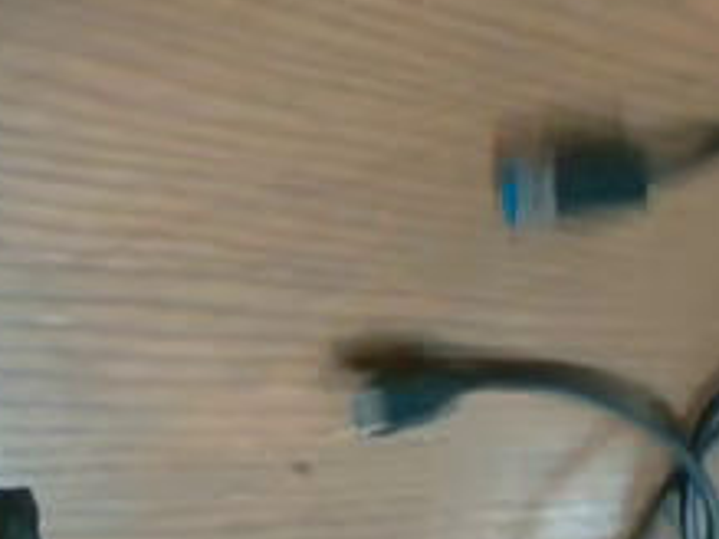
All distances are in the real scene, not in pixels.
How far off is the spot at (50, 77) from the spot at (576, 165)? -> 12 centimeters.
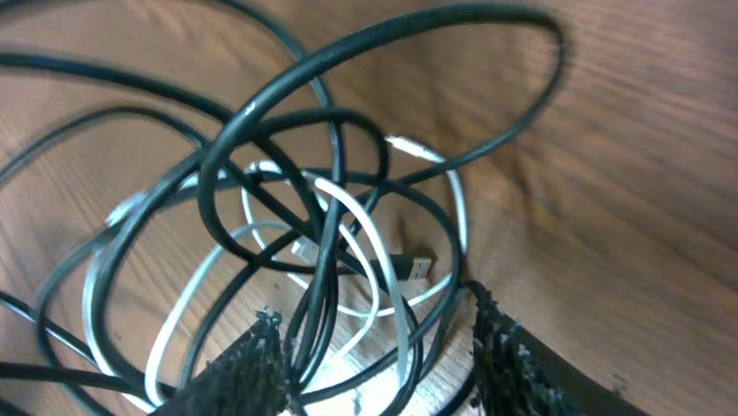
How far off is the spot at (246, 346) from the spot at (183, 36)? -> 34 centimeters.
